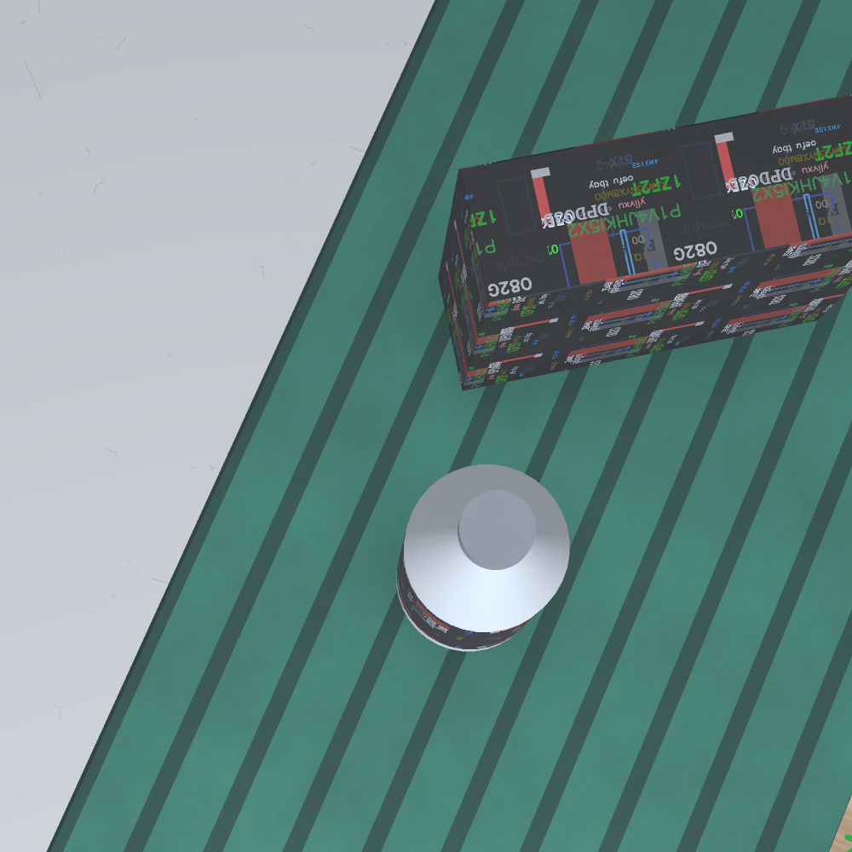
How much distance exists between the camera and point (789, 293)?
1022 millimetres

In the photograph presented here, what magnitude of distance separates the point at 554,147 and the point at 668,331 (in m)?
0.124

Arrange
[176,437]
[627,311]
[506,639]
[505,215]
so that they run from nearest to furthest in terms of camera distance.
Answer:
1. [505,215]
2. [627,311]
3. [506,639]
4. [176,437]

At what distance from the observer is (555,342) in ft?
3.356

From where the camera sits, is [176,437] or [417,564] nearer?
[417,564]

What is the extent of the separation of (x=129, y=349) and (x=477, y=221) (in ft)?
2.775

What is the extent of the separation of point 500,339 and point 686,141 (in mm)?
125

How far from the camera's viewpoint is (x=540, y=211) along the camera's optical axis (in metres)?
0.915

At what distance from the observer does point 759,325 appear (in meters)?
1.090

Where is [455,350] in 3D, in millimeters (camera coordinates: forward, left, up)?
(1091, -14, 36)

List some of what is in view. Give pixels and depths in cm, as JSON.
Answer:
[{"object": "box", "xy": [648, 242], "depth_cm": 91.5}]

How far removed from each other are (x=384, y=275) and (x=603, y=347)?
0.119 metres

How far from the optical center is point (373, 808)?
3.491 feet

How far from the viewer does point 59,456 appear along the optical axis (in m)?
1.708

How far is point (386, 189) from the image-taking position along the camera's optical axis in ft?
3.652

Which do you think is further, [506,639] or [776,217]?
[506,639]

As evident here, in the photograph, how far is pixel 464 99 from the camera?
112.2cm

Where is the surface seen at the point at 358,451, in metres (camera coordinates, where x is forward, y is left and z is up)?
(1.091, 0.032, -0.012)
